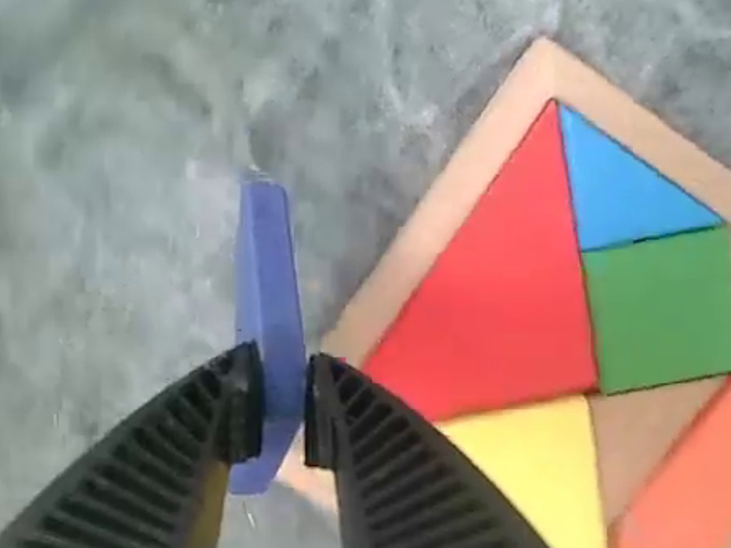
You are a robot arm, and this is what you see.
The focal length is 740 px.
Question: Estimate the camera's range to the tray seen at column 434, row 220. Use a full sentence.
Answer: Along the camera's viewing axis, the tray seen at column 434, row 220 is 0.175 metres out.

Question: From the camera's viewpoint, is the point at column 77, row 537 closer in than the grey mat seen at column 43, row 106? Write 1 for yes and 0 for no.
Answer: 1

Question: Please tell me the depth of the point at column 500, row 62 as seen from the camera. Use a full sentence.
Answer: In this image, the depth of the point at column 500, row 62 is roughly 0.177 metres.

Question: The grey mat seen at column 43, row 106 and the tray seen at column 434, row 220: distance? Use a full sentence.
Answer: The direct distance between the grey mat seen at column 43, row 106 and the tray seen at column 434, row 220 works out to 0.096 metres.

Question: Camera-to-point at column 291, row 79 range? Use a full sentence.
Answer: Seen from the camera, the point at column 291, row 79 lies at a depth of 0.173 metres.

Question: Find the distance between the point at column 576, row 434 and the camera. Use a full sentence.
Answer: The estimated depth of the point at column 576, row 434 from the camera is 0.187 metres.

